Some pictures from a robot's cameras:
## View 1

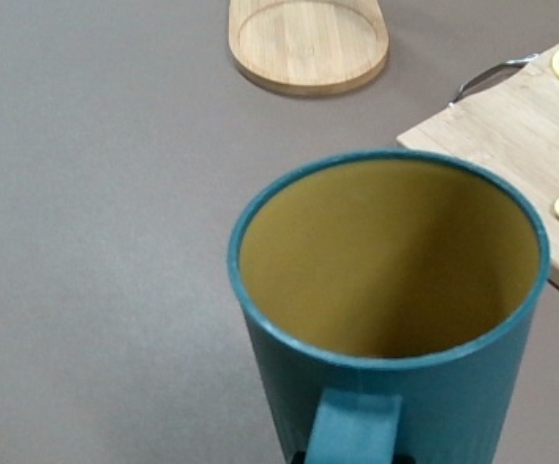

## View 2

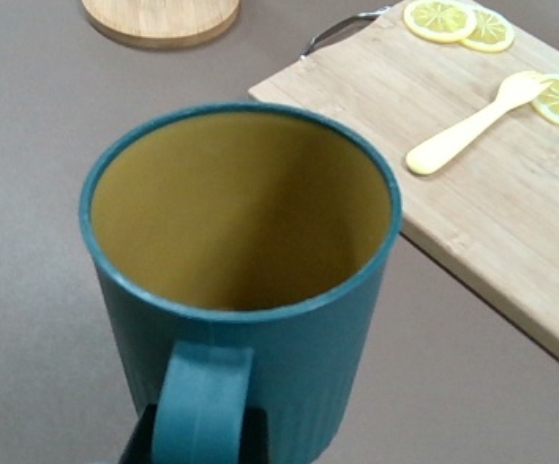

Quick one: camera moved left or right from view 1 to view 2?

right

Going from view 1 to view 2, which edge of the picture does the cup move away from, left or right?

right

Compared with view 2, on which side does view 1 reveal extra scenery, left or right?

left

